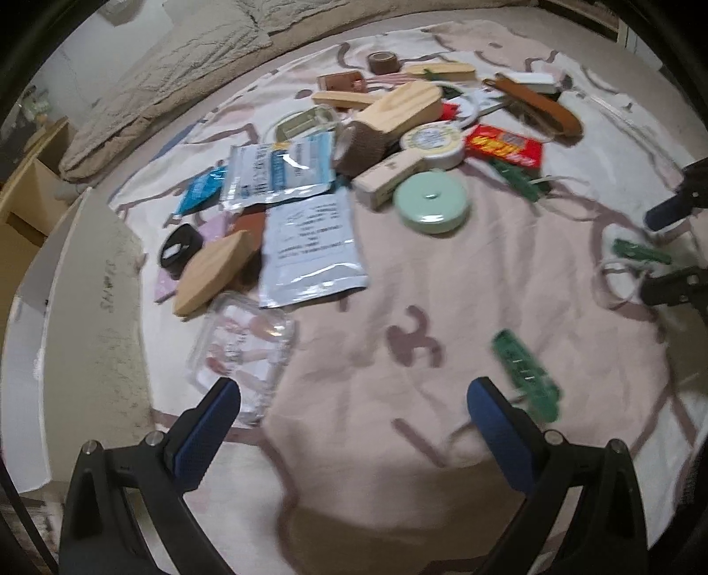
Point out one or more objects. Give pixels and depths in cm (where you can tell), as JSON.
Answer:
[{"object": "green clip", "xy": [525, 376], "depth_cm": 10.7}, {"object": "clear case", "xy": [241, 341]}]

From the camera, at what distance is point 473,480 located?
10.4cm

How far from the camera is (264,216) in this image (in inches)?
7.22

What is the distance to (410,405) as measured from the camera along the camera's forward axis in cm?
12.8

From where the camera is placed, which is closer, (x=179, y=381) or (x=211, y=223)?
(x=179, y=381)

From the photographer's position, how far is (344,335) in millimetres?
147

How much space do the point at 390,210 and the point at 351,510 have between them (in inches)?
7.06

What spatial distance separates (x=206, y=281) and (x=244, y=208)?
7.1cm

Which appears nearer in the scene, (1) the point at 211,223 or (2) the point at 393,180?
(2) the point at 393,180

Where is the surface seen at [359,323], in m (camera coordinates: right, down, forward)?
(0.005, 0.011, 0.148)

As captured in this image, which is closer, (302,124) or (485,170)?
(485,170)

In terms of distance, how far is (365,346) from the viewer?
143mm

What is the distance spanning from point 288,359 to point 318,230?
0.081 metres

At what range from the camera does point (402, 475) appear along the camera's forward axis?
115 mm

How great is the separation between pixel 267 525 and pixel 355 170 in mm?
234

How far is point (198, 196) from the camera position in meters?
0.219

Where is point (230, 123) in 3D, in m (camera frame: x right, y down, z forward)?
(-0.154, -0.228, 0.267)

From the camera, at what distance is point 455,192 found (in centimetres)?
14.7
